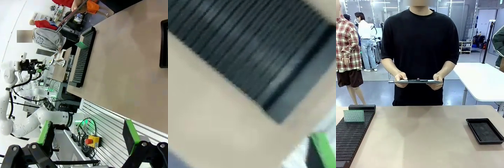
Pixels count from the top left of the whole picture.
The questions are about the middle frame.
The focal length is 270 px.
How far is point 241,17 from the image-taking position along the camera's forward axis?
0.403 meters

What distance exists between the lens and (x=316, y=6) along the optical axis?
0.427 meters

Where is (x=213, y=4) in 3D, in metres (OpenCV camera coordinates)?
(-0.058, -0.120, 0.398)

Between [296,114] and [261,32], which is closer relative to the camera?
[261,32]

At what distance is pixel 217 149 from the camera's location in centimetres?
45.2

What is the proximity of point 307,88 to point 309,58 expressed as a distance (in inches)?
1.84

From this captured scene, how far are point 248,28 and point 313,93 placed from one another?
6.08 inches

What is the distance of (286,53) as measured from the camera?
0.412 m

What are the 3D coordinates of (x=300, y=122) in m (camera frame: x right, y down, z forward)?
(0.082, 0.066, 0.454)

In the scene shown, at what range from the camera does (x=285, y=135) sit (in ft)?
1.497

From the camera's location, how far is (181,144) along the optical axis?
1.476ft

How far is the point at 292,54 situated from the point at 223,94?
0.409 feet

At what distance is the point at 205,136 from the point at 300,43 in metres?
0.216

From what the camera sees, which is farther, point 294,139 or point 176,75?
point 294,139

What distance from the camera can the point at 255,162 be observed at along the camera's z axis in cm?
46.1

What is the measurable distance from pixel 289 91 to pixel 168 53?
0.197 metres

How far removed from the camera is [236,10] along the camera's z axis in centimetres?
39.9

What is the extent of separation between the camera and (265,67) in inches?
16.25

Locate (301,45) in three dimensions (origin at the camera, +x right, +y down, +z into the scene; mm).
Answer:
(76, -59, 411)

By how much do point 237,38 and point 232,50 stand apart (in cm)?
2.0
